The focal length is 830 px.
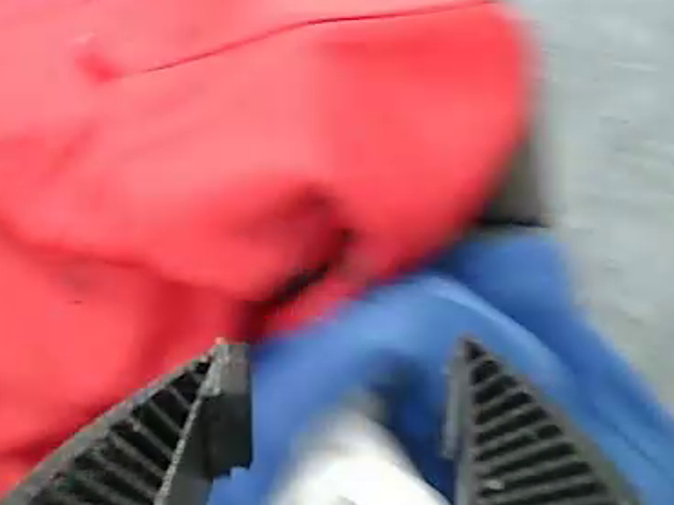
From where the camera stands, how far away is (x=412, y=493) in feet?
0.69

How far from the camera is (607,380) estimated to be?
29.3cm

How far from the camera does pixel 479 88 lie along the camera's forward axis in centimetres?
25.1

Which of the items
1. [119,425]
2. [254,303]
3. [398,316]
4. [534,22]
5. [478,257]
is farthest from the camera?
[534,22]

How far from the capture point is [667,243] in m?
0.31

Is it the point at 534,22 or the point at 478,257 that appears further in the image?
the point at 534,22

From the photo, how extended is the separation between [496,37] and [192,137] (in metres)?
0.10

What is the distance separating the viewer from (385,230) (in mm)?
229

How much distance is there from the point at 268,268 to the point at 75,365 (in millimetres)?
57

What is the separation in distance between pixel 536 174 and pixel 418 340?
12.6 centimetres

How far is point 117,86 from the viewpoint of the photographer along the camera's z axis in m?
0.24

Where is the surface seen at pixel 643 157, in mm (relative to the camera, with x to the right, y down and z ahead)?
(115, -36, 318)

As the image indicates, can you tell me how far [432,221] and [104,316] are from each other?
3.76 inches

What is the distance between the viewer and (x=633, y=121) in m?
0.32

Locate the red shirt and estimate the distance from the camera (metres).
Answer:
(181,155), 0.222 metres

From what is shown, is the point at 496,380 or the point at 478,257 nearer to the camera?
the point at 496,380

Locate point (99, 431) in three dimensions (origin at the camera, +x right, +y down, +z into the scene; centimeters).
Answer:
(-2.9, 2.2, 10.1)

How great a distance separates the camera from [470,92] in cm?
24.9
